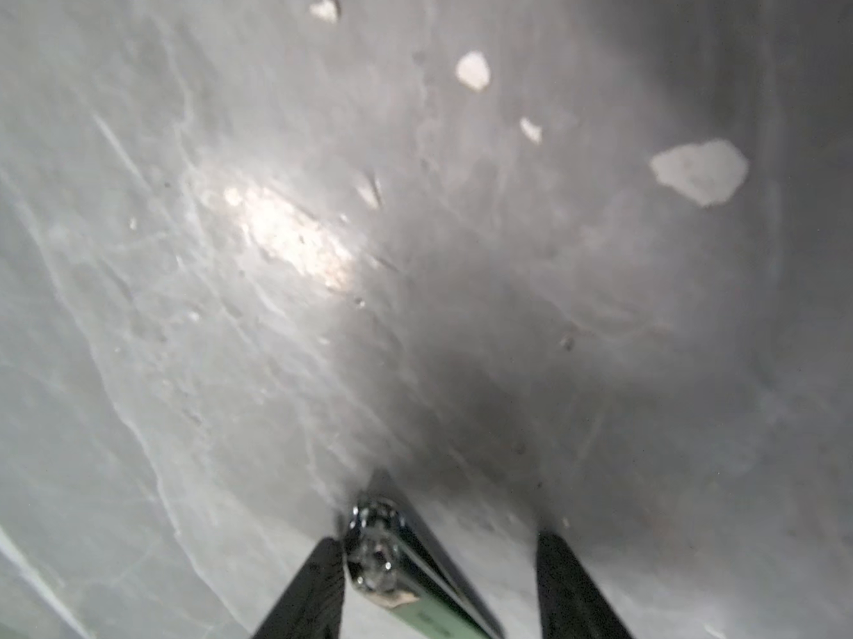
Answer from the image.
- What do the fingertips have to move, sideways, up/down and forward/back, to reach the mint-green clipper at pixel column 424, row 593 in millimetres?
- right: 1mm / down: 2mm / back: 5mm
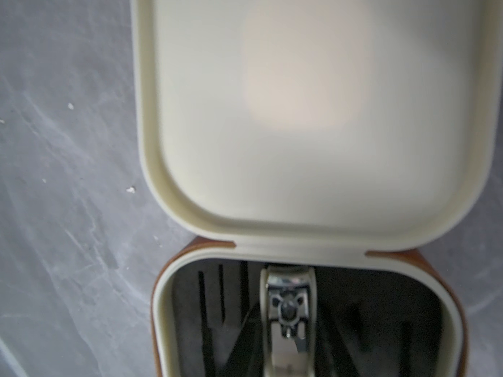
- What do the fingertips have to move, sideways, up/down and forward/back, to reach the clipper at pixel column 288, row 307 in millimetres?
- right: 3mm / up: 21mm / back: 10mm
